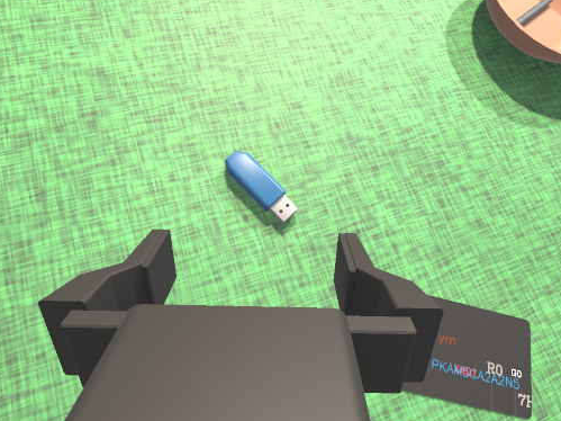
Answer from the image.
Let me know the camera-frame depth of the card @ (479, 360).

About 19.7 cm

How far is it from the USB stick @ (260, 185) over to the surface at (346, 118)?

About 8.2 cm

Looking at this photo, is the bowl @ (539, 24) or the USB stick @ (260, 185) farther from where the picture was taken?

The bowl

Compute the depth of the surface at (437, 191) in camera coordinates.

About 22.6 cm

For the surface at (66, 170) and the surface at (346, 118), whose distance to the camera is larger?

The surface at (346, 118)

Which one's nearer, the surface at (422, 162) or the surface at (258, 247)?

The surface at (258, 247)

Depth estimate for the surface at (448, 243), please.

About 21.6 cm

